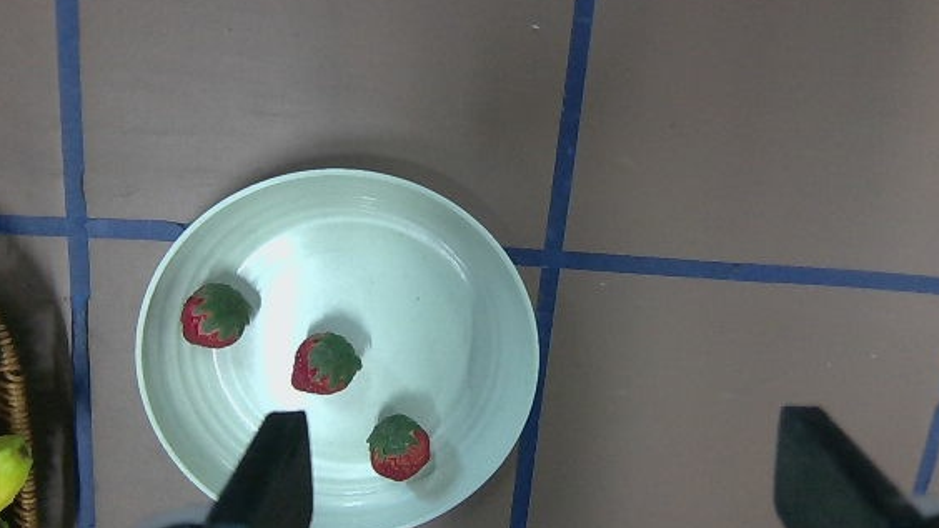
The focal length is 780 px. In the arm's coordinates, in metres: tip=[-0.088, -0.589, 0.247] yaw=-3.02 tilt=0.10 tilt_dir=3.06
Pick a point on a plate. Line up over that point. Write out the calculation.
Plate: pixel (367, 257)
Going straight down, the gripper lands at: (477, 220)
Gap right in the image: about -0.054 m
Gap up in the image: about -0.022 m
Image right, in the arm's axes = (cos(yaw), sin(yaw)) = (cos(-3.02), sin(-3.02)) = (-0.993, -0.121)
Image up, in the arm's axes = (-sin(yaw), cos(yaw)) = (0.121, -0.993)
Move = gap right * image right + gap up * image up = -0.054 * (-0.993, -0.121) + (-0.022) * (0.121, -0.993) = (0.051, 0.028) m
New position = tip + move = (-0.088, -0.589) + (0.051, 0.028) = (-0.037, -0.561) m
Distance to move = sqrt(0.051^2 + 0.028^2) = 0.058 m
Lined up to begin with (within 0.02 m)? 0.058 >= 0.02, so no
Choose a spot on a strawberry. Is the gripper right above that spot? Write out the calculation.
Strawberry: pixel (397, 440)
Going straight down, the gripper lands at: (477, 220)
Gap right in the image: about -0.042 m
Gap up in the image: about -0.115 m
Image right, in the arm's axes = (cos(yaw), sin(yaw)) = (cos(-3.02), sin(-3.02)) = (-0.993, -0.121)
Image up, in the arm's axes = (-sin(yaw), cos(yaw)) = (0.121, -0.993)
Move = gap right * image right + gap up * image up = -0.042 * (-0.993, -0.121) + (-0.115) * (0.121, -0.993) = (0.028, 0.119) m
New position = tip + move = (-0.088, -0.589) + (0.028, 0.119) = (-0.060, -0.470) m
Distance to move = sqrt(0.028^2 + 0.119^2) = 0.122 m
Lined up (within 0.02 m)? 0.122 >= 0.02, so no
